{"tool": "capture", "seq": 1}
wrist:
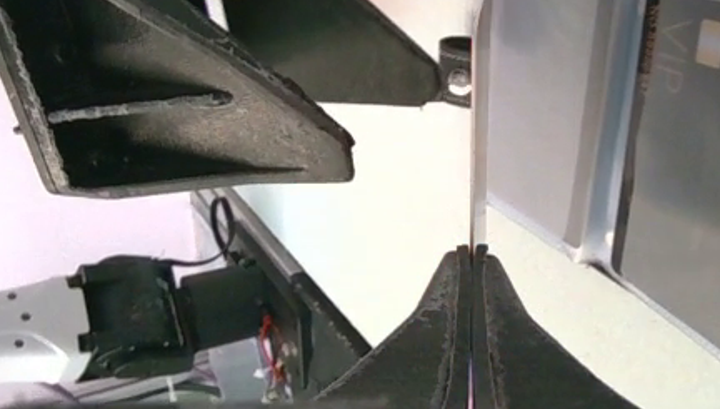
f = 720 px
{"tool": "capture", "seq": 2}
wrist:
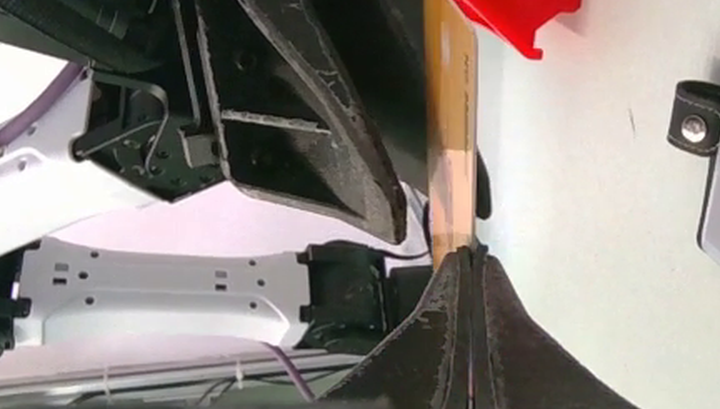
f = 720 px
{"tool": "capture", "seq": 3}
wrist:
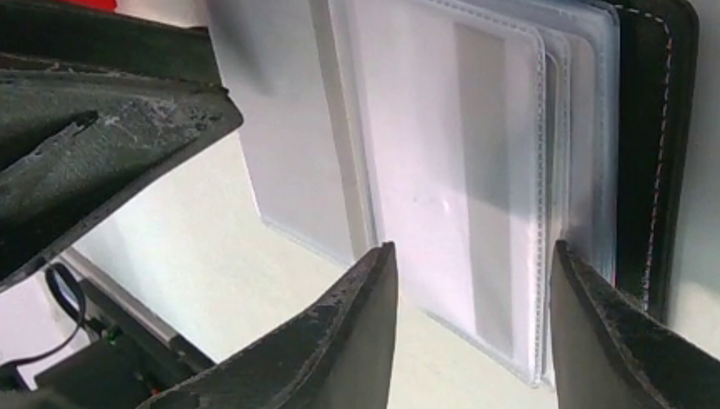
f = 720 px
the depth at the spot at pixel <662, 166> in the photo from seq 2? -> 299 millimeters
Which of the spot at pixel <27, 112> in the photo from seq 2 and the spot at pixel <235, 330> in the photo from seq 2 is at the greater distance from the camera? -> the spot at pixel <235, 330> in the photo from seq 2
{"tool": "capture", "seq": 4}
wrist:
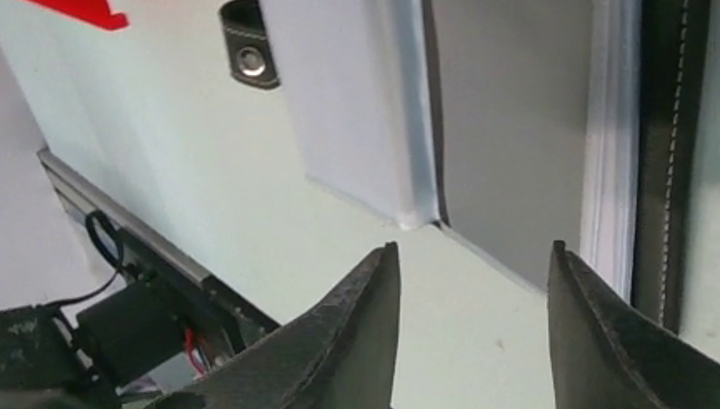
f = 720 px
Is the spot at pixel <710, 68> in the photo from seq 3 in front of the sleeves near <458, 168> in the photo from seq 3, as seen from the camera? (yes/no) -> yes
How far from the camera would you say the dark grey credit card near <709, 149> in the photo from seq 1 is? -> 169 millimeters
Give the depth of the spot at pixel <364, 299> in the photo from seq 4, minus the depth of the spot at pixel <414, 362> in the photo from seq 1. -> 24 millimeters
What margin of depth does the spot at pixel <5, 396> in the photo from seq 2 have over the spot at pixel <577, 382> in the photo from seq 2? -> 867 millimeters
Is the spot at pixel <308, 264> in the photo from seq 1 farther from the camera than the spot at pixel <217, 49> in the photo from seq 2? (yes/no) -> yes
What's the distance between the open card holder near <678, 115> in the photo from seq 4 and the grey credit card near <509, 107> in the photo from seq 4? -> 43 millimeters
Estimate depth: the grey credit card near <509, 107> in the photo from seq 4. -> 166 millimeters
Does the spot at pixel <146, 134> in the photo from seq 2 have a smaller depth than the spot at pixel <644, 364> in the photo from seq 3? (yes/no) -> no
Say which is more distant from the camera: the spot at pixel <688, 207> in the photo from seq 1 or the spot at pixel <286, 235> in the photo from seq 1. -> the spot at pixel <286, 235> in the photo from seq 1
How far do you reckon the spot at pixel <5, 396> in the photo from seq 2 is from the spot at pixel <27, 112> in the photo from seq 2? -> 666 millimeters
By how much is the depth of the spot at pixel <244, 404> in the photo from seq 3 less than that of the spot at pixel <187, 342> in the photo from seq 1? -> 504 millimeters
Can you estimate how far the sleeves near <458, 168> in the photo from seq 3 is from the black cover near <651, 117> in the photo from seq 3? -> 49 millimeters
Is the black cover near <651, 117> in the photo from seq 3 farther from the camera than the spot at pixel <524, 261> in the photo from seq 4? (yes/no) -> no
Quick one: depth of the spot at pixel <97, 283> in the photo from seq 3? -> 570 millimeters
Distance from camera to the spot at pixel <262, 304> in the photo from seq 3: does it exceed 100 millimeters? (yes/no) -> yes
